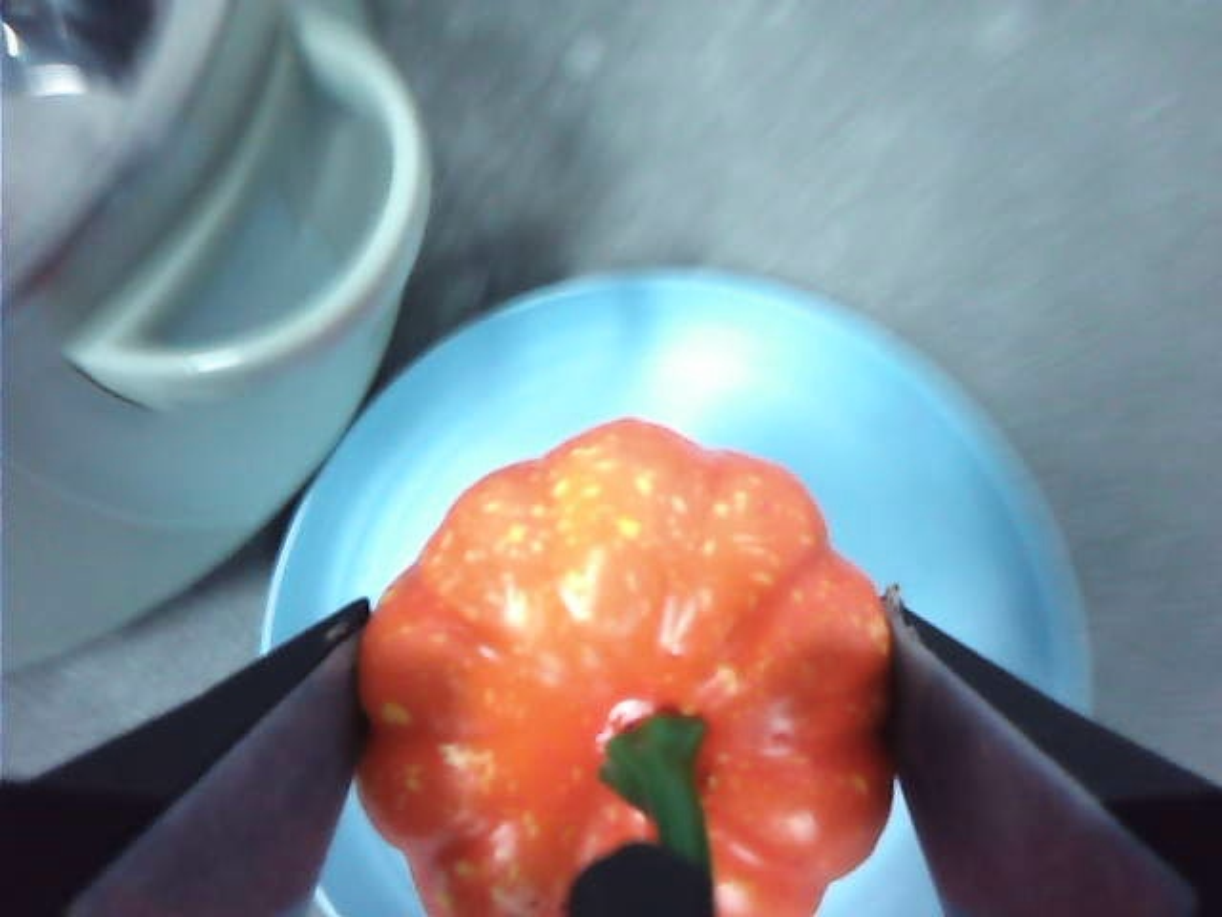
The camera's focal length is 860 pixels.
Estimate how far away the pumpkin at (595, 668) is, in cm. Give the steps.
True span ≈ 6.8 cm
Edges: (361, 668), (884, 668)
Apparent span = 884 - 361 = 523 px
Distance from the camera = focal length × true span / apparent span = 860 × 6.8 / 523 = 11.2 cm
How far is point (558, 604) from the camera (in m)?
0.103
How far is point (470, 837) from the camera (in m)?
0.101
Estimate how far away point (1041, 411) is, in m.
0.261
